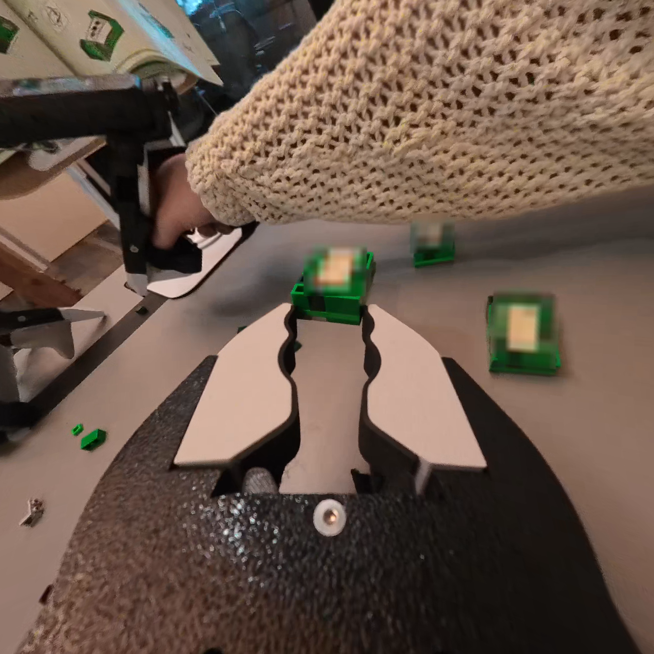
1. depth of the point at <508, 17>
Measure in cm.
11.9 centimeters.
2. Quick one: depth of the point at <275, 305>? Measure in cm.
27.6 centimeters.
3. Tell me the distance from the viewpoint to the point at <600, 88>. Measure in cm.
12.6 centimeters.
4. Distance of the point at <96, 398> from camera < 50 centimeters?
Yes.
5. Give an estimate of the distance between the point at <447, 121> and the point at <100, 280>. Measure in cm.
273.0 centimeters.
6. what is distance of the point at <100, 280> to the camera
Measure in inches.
84.6 inches.
